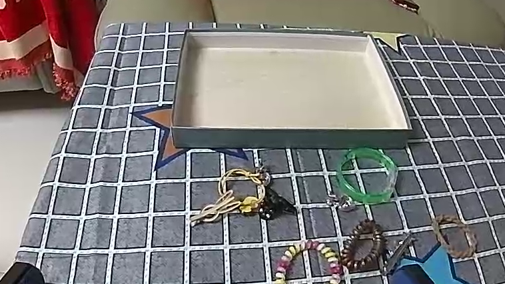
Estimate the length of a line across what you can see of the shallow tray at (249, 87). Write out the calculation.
True size: about 30.3 cm
Opposite edges: (175, 89), (397, 89)
Size in pixels = 397 - 175 = 222 px
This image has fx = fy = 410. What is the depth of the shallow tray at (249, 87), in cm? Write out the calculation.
Depth = focal length * true size / size in pixels = 410 * 30.3 / 222 = 56.0 cm
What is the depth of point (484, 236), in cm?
39.2
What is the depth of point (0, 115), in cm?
131.2
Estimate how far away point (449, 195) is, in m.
0.432
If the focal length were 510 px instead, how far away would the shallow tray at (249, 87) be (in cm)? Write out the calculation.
Depth = focal length * true size / size in pixels = 510 * 30.3 / 222 = 69.6 cm
